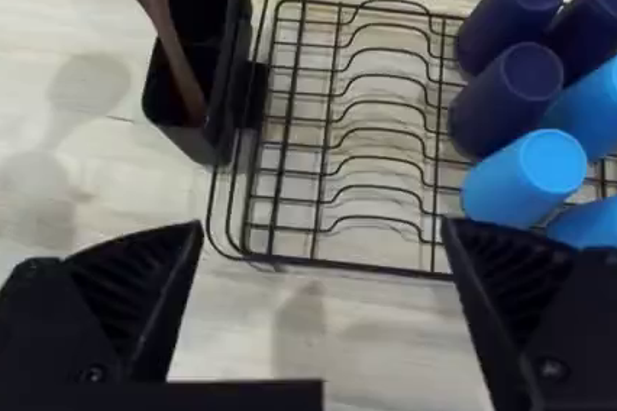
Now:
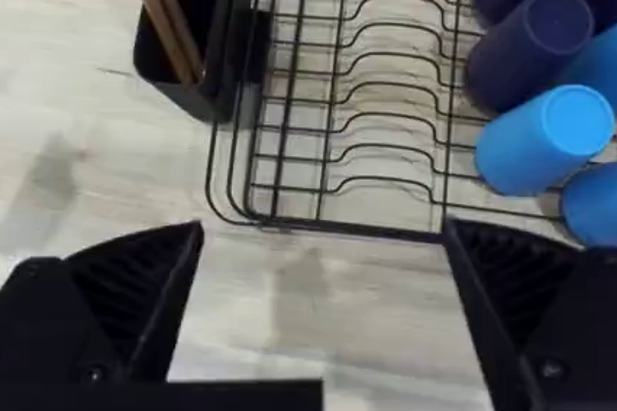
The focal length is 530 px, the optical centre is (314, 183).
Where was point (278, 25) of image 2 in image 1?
[275, 76]
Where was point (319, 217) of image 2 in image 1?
[313, 256]
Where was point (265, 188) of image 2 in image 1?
[262, 228]
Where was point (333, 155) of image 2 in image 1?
[327, 196]
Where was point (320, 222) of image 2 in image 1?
[315, 260]
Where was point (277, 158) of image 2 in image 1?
[273, 199]
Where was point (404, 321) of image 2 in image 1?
[397, 358]
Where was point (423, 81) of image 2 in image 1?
[411, 128]
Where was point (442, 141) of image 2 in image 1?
[430, 183]
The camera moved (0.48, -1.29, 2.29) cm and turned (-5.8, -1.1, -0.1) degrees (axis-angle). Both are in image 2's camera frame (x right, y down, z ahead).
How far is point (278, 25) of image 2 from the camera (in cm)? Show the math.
In image 1: (275, 76)
Lens distortion: small
Without the rotation = (275, 76) rotated by (5.8, 1.1, 0.1) degrees = (285, 19)
Parallax in x = 285 − 278 = 7 px, too small to triangulate
Depth ≈ 50.9 cm
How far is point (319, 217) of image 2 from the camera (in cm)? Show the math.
In image 1: (313, 256)
Lens distortion: small
Without the rotation = (313, 256) rotated by (5.8, 1.1, 0.1) degrees = (323, 202)
Parallax in y = 202 − 217 = -15 px
Pixels from centre = 202 − 183 = 19 px
Depth = (focal length × move down − pixels from centre × move ahead) ÷ parallax = (530 × (-1.29) − 19 × 2.29) ÷ (-15) = (-683.7 − 43.51) ÷ (-15) = -727.21 ÷ (-15) = 48.5 cm
